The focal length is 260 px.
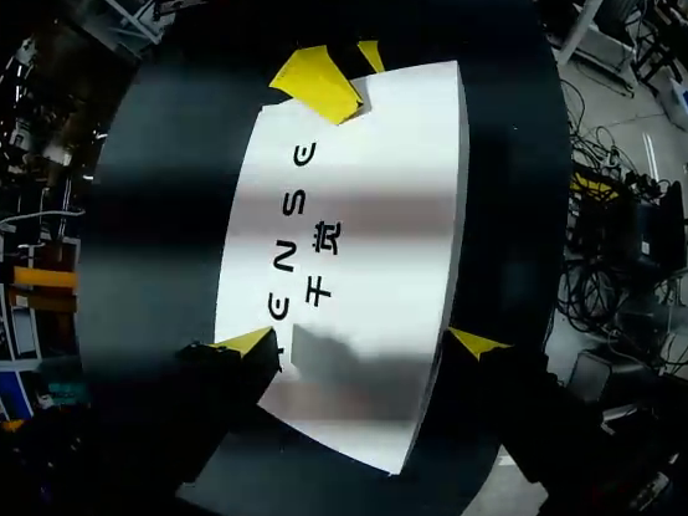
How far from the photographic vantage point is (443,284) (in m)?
0.08

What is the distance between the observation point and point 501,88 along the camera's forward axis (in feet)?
0.51

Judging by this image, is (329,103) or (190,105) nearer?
(329,103)

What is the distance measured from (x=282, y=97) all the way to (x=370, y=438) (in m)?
0.26

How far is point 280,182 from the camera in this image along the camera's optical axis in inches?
5.32

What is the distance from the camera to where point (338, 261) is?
108mm

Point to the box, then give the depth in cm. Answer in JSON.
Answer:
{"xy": [359, 220], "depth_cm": 10.5}

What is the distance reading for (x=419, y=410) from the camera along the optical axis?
0.272 ft

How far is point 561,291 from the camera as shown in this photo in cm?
65.6

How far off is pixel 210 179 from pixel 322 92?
0.17 meters

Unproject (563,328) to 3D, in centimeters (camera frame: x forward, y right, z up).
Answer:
(64.9, 74.7, -26.7)

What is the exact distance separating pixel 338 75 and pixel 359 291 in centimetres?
9.1

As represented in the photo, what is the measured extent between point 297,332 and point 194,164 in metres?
0.21

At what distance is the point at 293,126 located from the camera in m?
0.14

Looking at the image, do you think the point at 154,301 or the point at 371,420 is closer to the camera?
the point at 371,420

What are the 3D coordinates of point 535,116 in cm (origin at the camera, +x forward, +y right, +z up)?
(14.6, 15.4, 11.2)

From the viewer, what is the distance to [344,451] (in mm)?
99
